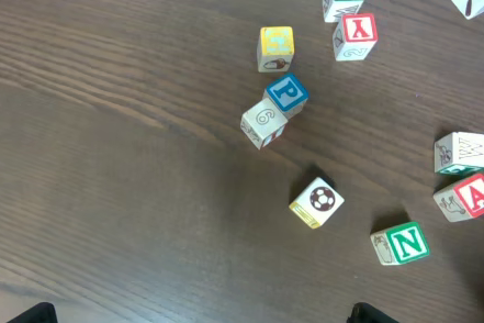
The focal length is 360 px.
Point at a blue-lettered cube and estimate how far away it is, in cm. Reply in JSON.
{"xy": [285, 91], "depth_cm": 32.5}
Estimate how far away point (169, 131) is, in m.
0.354
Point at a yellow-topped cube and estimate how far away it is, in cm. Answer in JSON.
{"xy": [276, 45], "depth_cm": 33.5}
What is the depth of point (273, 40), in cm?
33.6
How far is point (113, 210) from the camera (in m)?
0.339
